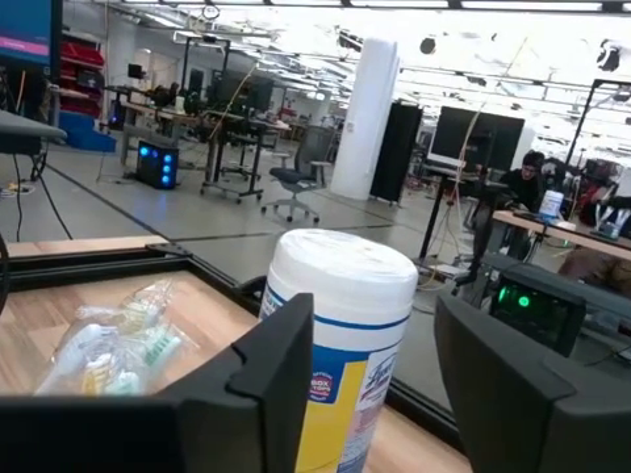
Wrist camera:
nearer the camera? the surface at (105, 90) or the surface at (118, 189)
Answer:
The surface at (118, 189) is nearer.
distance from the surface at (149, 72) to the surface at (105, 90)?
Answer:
The distance is about 1.9 ft.
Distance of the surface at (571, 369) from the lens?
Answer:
About 0.2 ft.
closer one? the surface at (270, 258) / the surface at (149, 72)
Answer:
Going with the surface at (270, 258).
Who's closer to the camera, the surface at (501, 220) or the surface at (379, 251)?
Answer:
Should be the surface at (379, 251).
